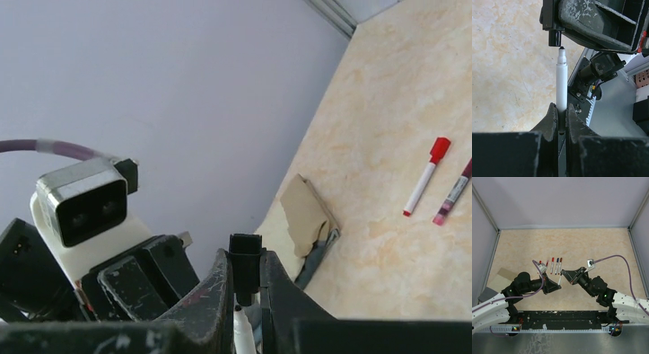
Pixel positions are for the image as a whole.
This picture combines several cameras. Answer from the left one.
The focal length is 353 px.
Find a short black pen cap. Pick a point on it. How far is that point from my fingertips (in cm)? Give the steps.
Where the fingertips would meet: pixel (252, 265), depth ≈ 14.9 cm
Short black pen cap: pixel (244, 258), depth ≈ 13.7 cm
Forward = object depth - fingertip depth = 13.7 - 14.9 = -1.2 cm
Right of the fingertips ≈ -0.3 cm
Down from the fingertips ≈ -0.4 cm
Total distance = √(forward² + right² + down²) = √((-1.2)² + (-0.3)² + (-0.4)²) = 1.3 cm
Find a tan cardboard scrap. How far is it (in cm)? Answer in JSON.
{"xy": [305, 214], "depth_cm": 56.2}
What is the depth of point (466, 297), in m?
0.328
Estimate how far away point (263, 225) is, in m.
0.695
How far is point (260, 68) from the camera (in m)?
0.773
